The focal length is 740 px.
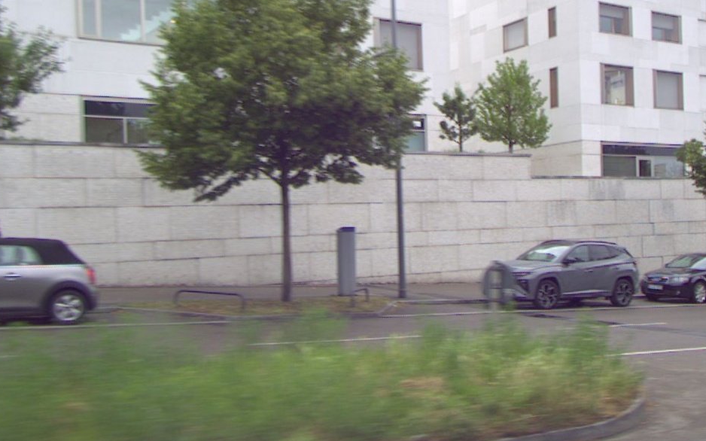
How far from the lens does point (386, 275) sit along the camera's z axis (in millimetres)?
24507

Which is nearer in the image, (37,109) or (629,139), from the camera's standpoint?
(37,109)

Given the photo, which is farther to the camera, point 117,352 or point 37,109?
point 37,109

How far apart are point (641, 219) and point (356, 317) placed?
2014 centimetres

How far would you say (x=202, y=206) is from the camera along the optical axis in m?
21.5

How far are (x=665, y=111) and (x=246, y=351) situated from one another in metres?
37.0

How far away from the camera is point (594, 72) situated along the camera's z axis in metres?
36.3

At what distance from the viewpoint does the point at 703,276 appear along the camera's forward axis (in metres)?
21.2

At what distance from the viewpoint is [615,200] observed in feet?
98.3

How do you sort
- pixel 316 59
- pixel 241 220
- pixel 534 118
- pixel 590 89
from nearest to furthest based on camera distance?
1. pixel 316 59
2. pixel 241 220
3. pixel 534 118
4. pixel 590 89

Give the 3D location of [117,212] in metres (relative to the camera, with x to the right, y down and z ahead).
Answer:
(-6.43, -0.20, 20.38)

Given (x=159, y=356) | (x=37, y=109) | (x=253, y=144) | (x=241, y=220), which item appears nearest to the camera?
(x=159, y=356)

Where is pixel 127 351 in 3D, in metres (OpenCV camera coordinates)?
(-1.77, 1.00, 5.88)

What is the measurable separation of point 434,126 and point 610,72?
11.6 meters

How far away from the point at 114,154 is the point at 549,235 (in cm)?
1624

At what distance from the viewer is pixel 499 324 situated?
22.7 ft

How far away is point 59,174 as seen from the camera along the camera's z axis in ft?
64.6

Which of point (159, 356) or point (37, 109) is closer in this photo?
point (159, 356)

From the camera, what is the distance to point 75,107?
24.5 m

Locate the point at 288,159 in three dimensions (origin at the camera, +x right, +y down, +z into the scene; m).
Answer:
(-1.59, -1.43, 18.43)

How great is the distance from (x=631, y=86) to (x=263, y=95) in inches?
1113

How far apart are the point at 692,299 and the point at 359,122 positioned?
1096 centimetres

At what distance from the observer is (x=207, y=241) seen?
21.6 meters
